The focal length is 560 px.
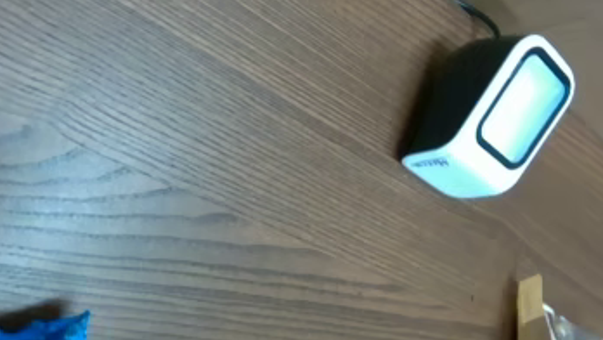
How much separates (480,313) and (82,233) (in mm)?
411

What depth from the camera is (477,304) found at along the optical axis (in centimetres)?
56.6

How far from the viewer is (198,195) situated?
1.218ft

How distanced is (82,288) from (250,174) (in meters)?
0.14

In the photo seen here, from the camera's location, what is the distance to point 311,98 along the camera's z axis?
1.410 ft

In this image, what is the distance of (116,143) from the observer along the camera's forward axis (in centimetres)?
33.7

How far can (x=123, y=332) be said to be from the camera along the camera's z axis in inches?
13.34

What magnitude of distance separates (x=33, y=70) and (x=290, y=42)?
18.2cm

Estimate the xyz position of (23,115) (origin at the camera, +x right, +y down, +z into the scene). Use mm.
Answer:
(-154, -30, 303)

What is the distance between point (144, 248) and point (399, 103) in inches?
9.93

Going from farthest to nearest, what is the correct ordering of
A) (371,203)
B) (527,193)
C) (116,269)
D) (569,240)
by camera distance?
(569,240) > (527,193) > (371,203) > (116,269)

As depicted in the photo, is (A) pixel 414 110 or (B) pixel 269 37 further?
(A) pixel 414 110

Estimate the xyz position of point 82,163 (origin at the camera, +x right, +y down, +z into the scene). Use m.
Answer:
(-0.129, -0.004, 0.323)

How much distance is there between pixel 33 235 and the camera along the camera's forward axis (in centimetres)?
30.6

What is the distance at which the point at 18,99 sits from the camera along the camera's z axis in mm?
301

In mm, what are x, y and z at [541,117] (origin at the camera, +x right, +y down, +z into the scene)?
(192, -41, 475)

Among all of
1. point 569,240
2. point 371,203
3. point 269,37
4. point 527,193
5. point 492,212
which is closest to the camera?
point 269,37

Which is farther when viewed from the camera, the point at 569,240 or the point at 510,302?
the point at 569,240

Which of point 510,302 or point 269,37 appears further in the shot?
point 510,302

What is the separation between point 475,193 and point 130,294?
309 millimetres

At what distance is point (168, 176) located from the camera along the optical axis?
35.8 cm

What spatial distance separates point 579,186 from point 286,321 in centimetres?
43.4

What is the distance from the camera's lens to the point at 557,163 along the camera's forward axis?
0.65 metres
